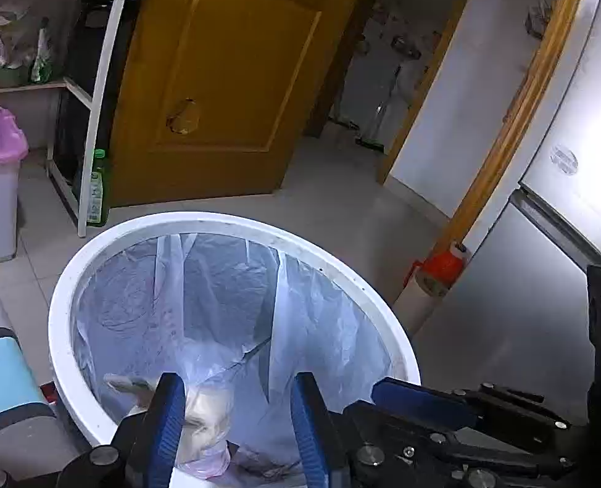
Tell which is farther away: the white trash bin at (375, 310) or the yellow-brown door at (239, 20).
The more distant is the yellow-brown door.
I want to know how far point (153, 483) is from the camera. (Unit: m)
0.067m or so.
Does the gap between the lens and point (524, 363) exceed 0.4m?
Yes
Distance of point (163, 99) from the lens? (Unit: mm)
Maybe 1037mm.
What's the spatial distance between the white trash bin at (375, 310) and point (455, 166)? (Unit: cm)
They're about 226.0cm apart.
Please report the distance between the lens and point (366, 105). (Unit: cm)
About 335.1cm.
